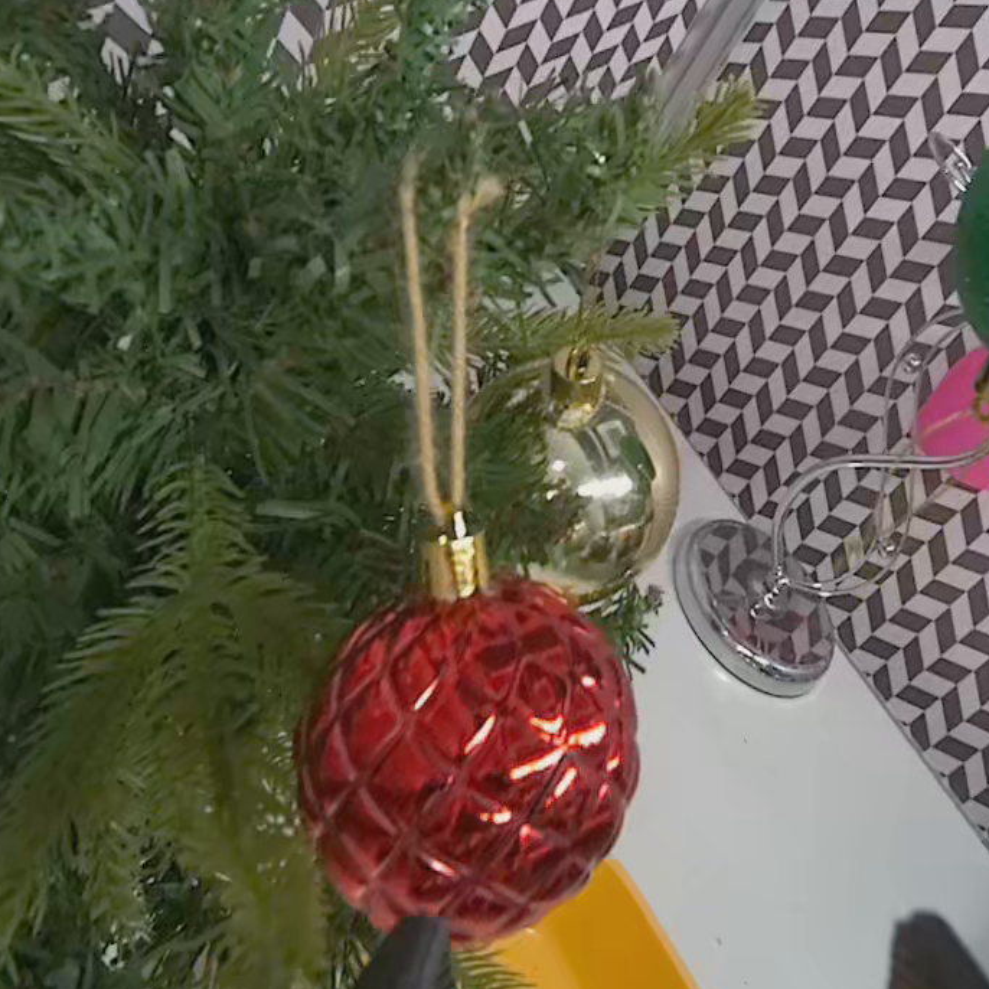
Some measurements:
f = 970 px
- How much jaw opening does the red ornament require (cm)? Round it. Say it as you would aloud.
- five centimetres
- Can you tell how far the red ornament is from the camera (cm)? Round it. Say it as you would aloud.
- fourteen centimetres
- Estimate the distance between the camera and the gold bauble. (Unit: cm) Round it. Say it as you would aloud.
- twenty-two centimetres
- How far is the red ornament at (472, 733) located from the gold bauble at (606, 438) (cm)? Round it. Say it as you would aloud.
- nine centimetres
